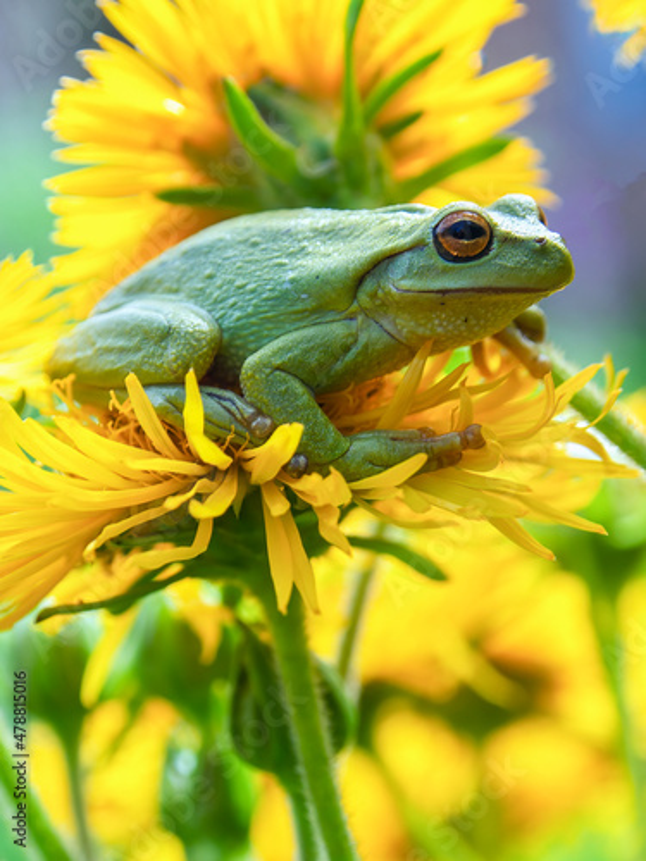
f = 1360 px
the green tree frog real-world length: 4.5 centimetres
the green tree frog aperture needed: 2.3 centimetres
estimated depth of the green tree frog: 11.6 centimetres
